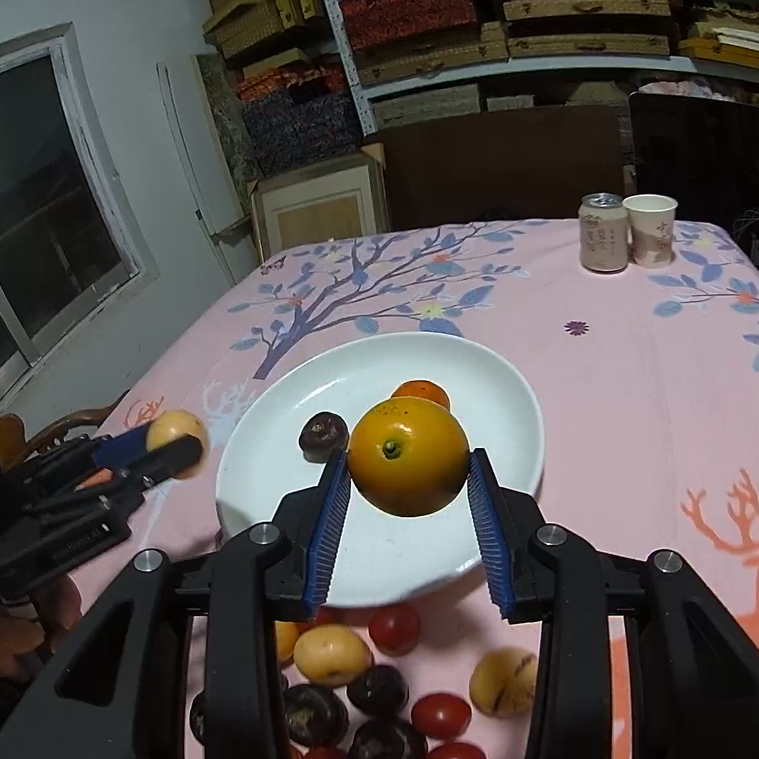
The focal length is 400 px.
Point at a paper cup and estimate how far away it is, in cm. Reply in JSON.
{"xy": [652, 231], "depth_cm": 40.5}
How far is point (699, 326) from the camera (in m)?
0.332
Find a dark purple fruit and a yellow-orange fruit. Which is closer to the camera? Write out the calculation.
Dark purple fruit: at (322, 434), depth ≈ 31.2 cm
Yellow-orange fruit: at (409, 459), depth ≈ 10.8 cm
Depths: 10.8 < 31.2
Closer to the camera: yellow-orange fruit
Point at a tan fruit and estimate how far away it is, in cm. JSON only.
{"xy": [175, 430], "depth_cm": 18.9}
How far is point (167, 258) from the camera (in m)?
1.306
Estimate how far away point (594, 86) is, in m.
0.992
